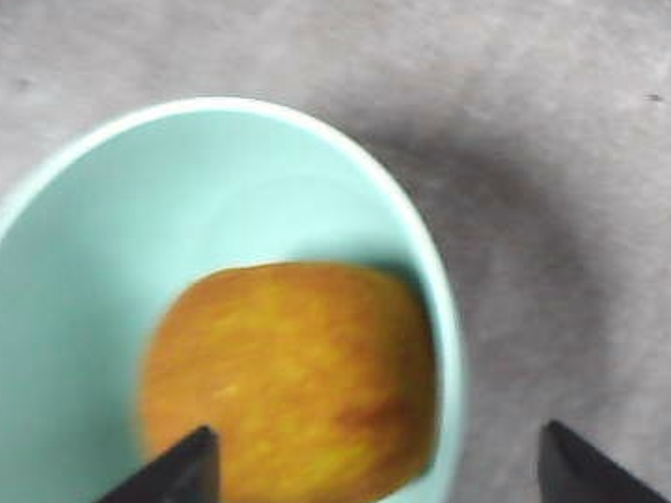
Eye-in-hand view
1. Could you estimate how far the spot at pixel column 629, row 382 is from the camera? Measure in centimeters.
18.6
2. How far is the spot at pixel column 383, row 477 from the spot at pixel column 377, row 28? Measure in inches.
4.9
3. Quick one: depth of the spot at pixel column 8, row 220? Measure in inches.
7.8
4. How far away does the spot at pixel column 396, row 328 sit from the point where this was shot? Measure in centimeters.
17.4
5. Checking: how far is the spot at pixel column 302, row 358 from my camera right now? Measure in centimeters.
16.9
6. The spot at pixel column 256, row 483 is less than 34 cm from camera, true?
yes
